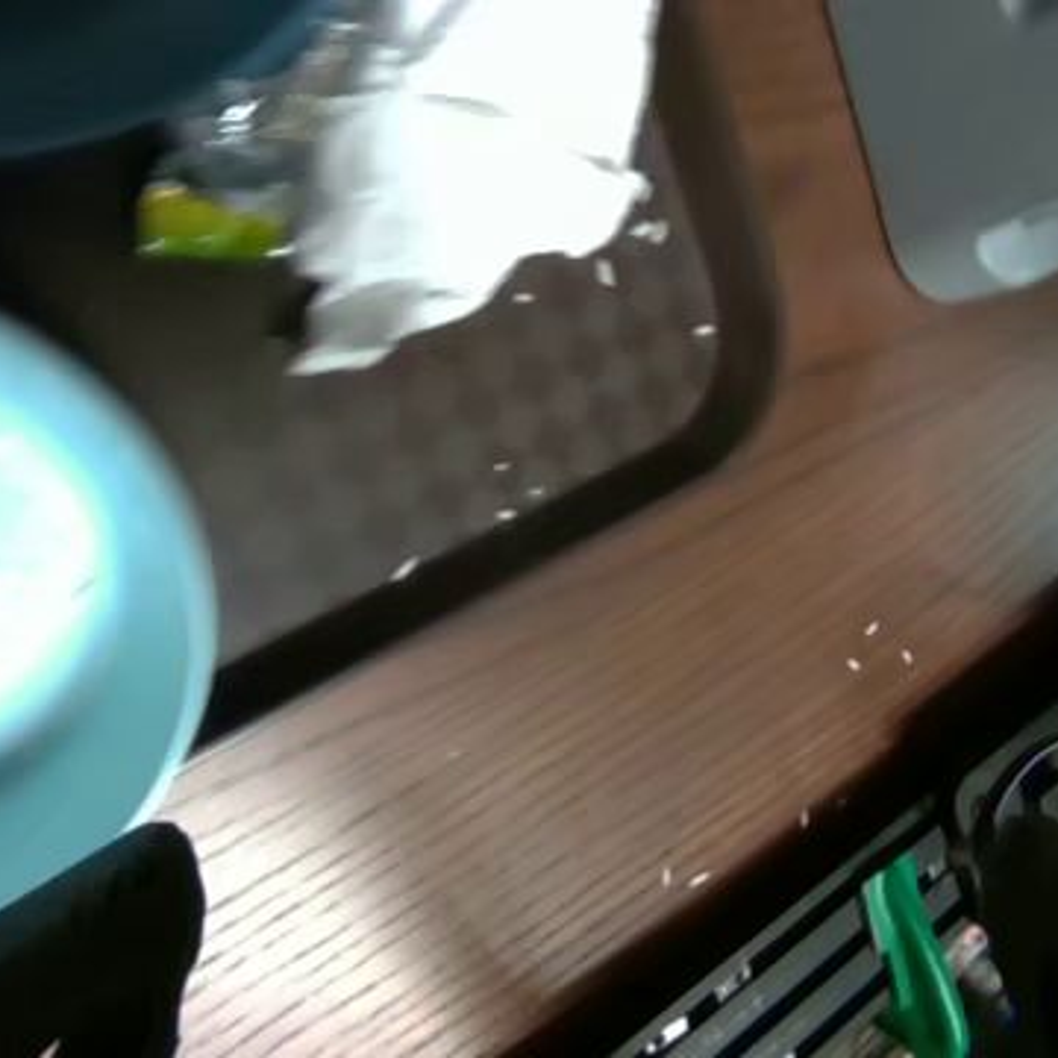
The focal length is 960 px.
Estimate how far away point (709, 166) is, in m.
0.266
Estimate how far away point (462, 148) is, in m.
0.202
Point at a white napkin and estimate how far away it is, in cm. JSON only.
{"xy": [474, 166], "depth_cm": 20.4}
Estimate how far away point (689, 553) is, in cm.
28.8
